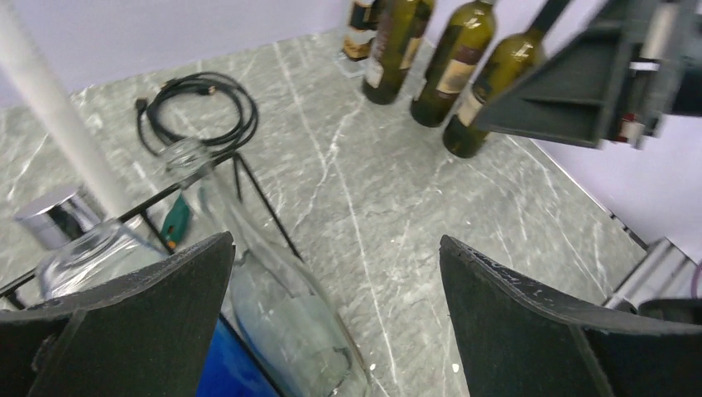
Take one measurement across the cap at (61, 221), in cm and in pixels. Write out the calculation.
Actual size ≈ 2.7 cm
Edges: (47, 194), (71, 240)
Size in pixels = √((71 - 47)² + (240 - 194)²) = 52 px
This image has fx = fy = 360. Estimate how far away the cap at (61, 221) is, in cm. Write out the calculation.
Depth = focal length × actual size / size in pixels = 360 × 2.7 / 52 = 18.7 cm
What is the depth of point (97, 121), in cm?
51.8
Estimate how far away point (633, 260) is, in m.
0.60
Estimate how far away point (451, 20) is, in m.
0.52
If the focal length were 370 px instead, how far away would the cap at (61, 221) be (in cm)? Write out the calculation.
Depth = focal length × actual size / size in pixels = 370 × 2.7 / 52 = 19.2 cm
